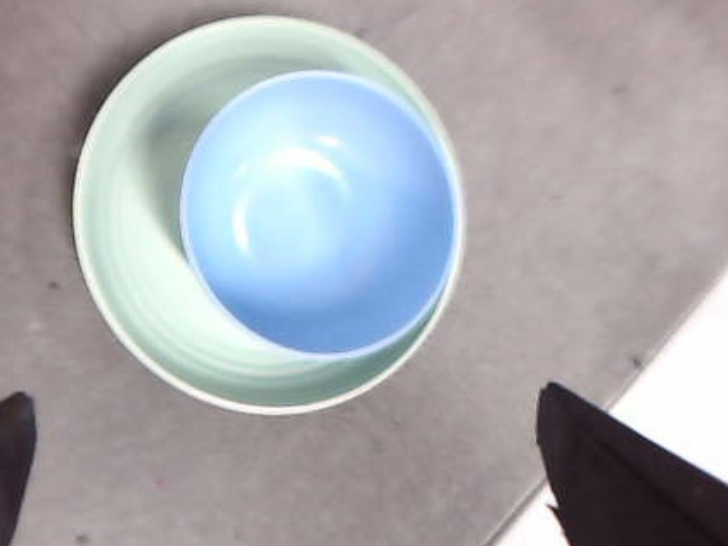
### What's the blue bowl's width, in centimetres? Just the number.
14

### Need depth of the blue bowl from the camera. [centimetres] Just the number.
42

